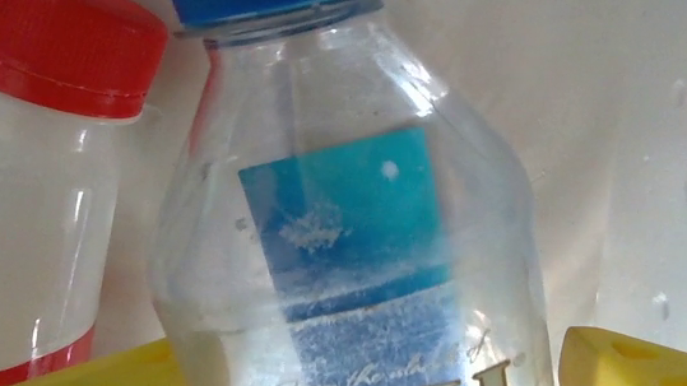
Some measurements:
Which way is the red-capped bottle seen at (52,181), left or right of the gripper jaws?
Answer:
Hmm, left.
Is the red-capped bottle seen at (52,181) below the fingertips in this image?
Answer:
No.
